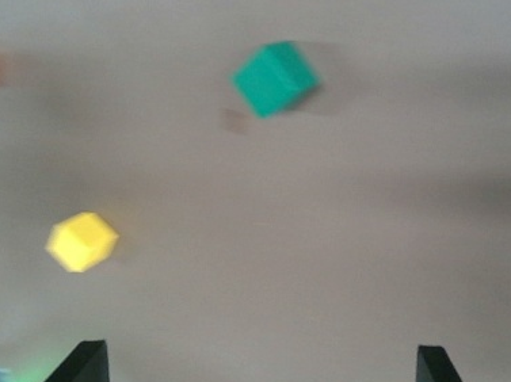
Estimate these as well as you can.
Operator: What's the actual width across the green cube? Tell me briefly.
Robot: About 6.9 centimeters across.
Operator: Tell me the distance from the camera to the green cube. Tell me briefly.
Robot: Looks like 45.7 centimeters.
